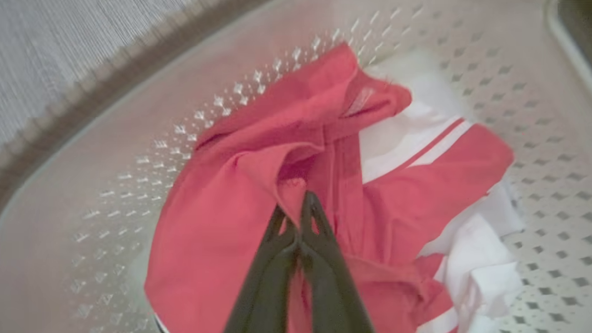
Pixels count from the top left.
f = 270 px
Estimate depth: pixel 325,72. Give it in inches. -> 5.8 inches
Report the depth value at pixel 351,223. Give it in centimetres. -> 19.0 centimetres
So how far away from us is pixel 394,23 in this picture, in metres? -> 0.159 metres
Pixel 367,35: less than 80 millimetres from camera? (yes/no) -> no
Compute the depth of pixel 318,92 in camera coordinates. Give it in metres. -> 0.147 metres
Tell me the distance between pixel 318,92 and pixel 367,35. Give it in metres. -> 0.054 metres
